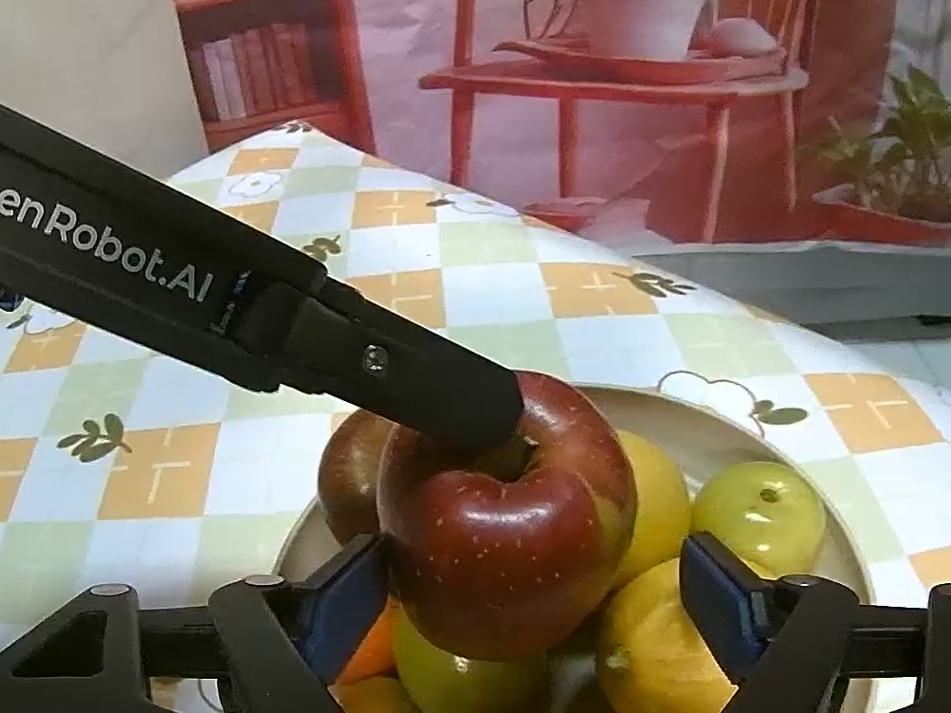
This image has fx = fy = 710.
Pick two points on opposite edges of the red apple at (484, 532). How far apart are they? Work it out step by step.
True size ≈ 4.9 cm
Endpoints: (391, 575), (630, 466)
Size in the image = √((630 - 391)² + (575 - 466)²) = 263 px
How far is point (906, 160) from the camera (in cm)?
84.7
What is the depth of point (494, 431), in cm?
12.2
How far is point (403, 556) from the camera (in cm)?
12.4
